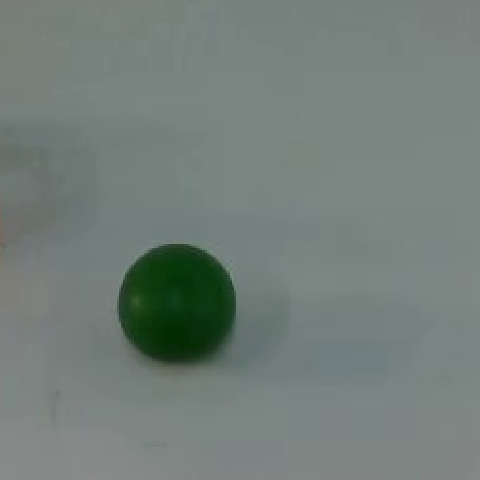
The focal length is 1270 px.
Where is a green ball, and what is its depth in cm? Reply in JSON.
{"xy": [174, 299], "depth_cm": 45.4}
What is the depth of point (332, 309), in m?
0.490
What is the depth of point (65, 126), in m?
0.564
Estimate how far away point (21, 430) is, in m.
0.461
